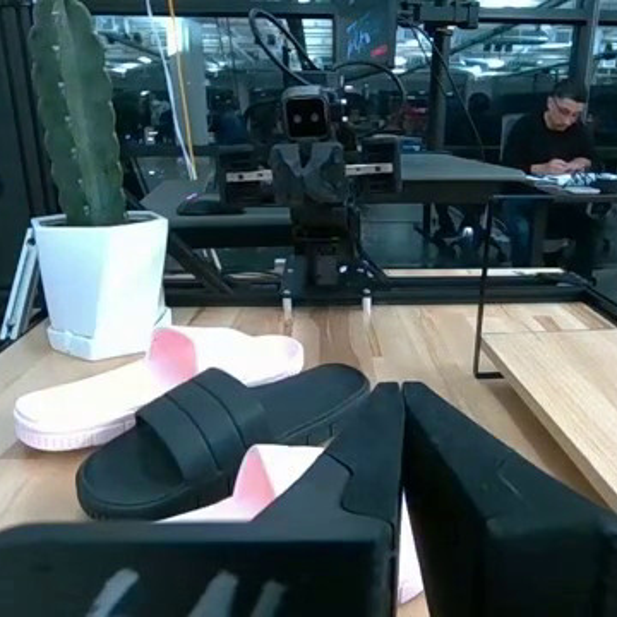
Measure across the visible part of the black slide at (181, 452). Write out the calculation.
Actual span ≈ 22.8 cm
Edges: (83, 508), (337, 365)
Span in the image = sqrt((337 - 83)^2 + (508 - 365)^2) = 291 px
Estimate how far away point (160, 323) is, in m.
0.637
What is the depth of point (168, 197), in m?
1.243
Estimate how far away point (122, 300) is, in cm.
58.3
